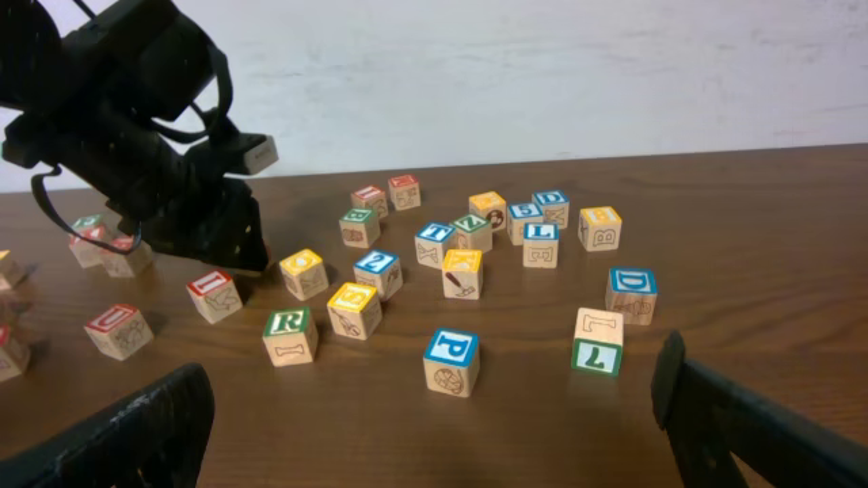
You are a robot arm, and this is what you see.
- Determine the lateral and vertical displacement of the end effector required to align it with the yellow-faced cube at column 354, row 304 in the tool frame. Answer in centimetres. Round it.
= left: 6, then down: 11
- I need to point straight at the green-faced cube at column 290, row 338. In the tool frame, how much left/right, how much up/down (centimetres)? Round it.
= left: 10, then down: 12
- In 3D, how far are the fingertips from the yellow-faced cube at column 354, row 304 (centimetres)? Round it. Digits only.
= 24
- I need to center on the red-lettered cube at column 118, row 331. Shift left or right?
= left
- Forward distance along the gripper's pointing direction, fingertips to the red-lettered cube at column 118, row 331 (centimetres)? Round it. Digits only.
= 21
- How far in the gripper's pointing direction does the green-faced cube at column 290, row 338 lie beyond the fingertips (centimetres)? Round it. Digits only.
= 19
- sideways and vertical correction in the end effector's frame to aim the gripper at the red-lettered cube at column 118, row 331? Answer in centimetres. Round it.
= left: 24, then down: 13
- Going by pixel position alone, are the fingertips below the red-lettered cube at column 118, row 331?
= yes
